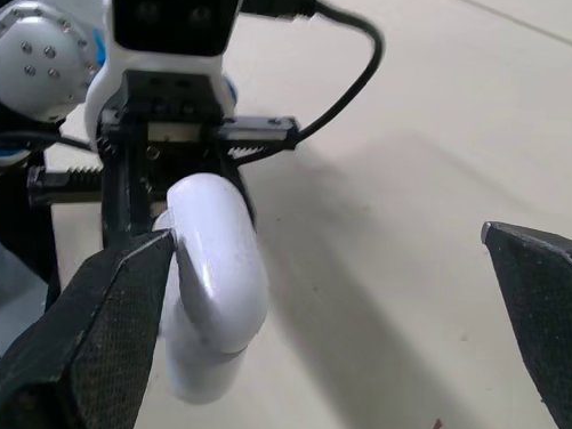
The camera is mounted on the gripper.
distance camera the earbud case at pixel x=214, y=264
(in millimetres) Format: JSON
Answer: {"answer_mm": 97}
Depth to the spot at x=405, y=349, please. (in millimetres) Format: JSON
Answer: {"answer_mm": 223}
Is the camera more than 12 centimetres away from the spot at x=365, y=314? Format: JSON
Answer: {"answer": true}
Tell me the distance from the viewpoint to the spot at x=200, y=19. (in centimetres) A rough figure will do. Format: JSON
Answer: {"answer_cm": 15}
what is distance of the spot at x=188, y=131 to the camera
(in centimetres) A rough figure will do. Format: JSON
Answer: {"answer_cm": 19}
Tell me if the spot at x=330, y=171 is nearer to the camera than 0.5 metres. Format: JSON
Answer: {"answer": true}
